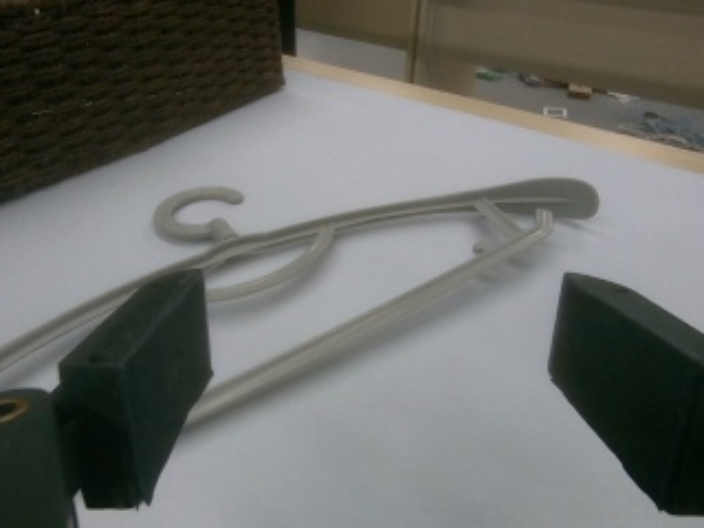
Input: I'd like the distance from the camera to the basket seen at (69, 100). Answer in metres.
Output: 0.337 metres
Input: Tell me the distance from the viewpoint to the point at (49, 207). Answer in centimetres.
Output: 33.0 centimetres
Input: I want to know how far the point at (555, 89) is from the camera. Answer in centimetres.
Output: 237.7 centimetres
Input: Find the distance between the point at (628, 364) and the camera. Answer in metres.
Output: 0.082 metres
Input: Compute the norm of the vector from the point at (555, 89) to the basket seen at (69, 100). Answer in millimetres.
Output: 2482 millimetres
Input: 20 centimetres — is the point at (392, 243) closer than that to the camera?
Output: Nope
